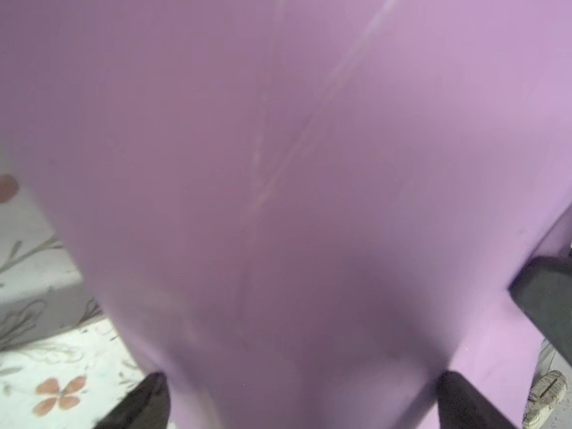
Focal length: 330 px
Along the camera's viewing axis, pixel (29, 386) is 4.2 inches out.
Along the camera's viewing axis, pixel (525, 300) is 3.7 inches out.
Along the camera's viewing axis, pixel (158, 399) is 3.4 inches out.
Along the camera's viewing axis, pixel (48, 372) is 4.3 inches out.
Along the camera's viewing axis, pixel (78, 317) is 4.3 inches out.
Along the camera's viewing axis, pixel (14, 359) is 4.0 inches out.
